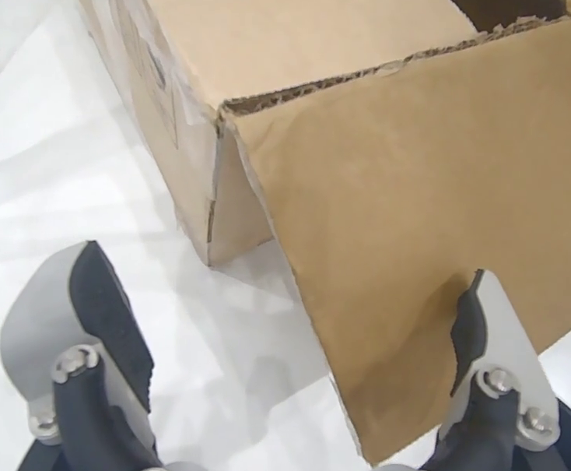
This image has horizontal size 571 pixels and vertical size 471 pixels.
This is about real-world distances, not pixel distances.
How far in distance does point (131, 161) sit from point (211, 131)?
18.2 centimetres

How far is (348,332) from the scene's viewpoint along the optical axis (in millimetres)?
115

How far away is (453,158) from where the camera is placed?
125mm

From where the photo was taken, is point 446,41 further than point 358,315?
Yes

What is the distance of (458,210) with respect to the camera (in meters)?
0.127

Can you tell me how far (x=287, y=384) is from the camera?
23.5cm

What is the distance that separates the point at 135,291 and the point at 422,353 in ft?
0.594

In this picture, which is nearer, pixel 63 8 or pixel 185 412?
pixel 185 412

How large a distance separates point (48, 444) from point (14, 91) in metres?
0.281

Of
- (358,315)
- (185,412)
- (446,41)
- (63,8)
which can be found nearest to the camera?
(358,315)

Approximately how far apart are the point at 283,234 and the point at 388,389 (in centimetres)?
6.7

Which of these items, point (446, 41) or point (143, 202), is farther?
point (143, 202)

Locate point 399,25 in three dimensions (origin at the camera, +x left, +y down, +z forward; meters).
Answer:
(-0.041, -0.076, 0.136)

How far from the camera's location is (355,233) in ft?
0.369

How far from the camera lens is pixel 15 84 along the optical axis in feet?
0.873

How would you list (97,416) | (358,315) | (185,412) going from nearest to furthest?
(97,416) → (358,315) → (185,412)

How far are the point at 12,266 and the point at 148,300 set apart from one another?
0.086m

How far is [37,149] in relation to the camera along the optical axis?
0.831 ft

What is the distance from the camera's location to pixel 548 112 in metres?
0.142

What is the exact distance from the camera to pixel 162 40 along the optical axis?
0.369 ft

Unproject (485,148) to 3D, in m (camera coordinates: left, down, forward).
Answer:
(-0.070, -0.030, 0.130)

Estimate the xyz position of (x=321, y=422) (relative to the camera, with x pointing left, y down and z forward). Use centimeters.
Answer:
(-2.3, 11.9, 23.1)
